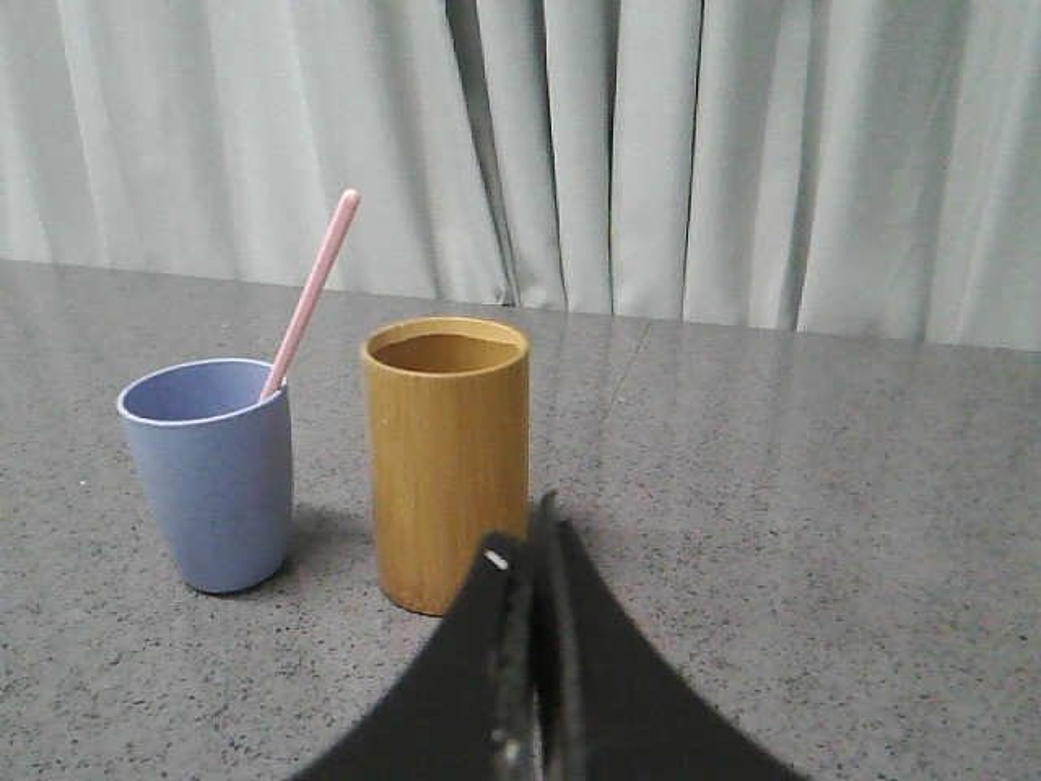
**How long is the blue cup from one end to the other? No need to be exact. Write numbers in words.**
one hundred twenty millimetres

